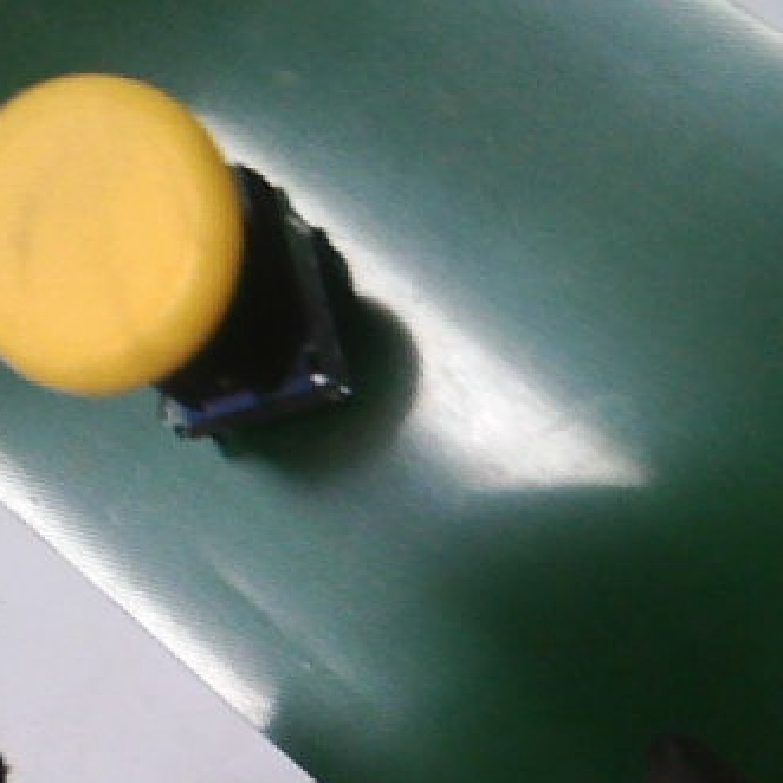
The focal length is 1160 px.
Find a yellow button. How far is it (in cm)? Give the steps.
Pixel: (95, 223)
Edges: (55, 79), (131, 386)
Apparent size = √((131 − 55)² + (386 − 79)²) = 316 px
True size ≈ 3.7 cm
Distance = focal length × true size ÷ apparent size = 1160 × 3.7 ÷ 316 = 13.6 cm
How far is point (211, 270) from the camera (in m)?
0.135
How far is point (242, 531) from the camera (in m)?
0.212
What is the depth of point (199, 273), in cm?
13.4
